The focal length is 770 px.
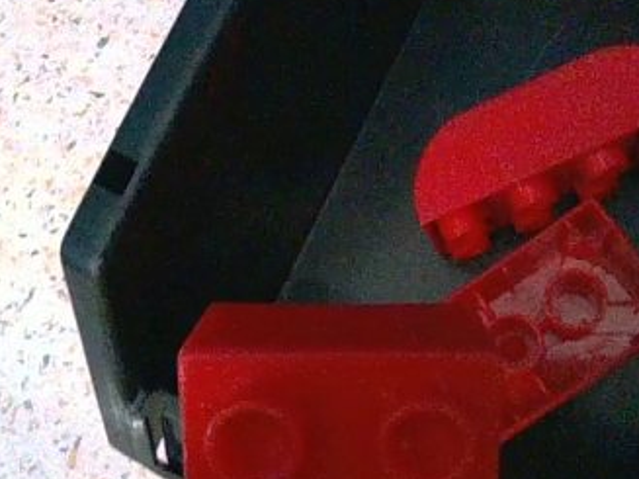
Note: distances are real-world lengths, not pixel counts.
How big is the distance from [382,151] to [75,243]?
0.301 feet

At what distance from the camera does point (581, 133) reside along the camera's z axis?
0.507ft

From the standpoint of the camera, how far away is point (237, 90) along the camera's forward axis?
14.5 centimetres

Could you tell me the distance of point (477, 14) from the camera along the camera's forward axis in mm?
200

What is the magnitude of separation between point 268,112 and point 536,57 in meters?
0.076

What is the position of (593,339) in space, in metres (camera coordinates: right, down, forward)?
(0.056, 0.020, 0.155)

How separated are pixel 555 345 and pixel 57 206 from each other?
5.88 inches

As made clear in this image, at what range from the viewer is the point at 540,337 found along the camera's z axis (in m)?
0.156

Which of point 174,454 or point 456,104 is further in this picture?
point 456,104

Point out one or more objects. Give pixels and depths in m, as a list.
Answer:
- black bin (122,262): 0.135 m
- small red brick (581,304): 0.157 m

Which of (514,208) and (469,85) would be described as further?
(469,85)

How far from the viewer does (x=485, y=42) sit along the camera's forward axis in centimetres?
19.8

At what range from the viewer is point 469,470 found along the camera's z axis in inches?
2.86

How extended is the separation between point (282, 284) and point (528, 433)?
0.071 metres

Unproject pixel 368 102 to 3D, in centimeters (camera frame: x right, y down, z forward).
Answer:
(1.3, -3.5, 19.9)

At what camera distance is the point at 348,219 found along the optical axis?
198 millimetres

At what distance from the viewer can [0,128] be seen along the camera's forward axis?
9.47 inches

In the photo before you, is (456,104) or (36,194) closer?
(456,104)
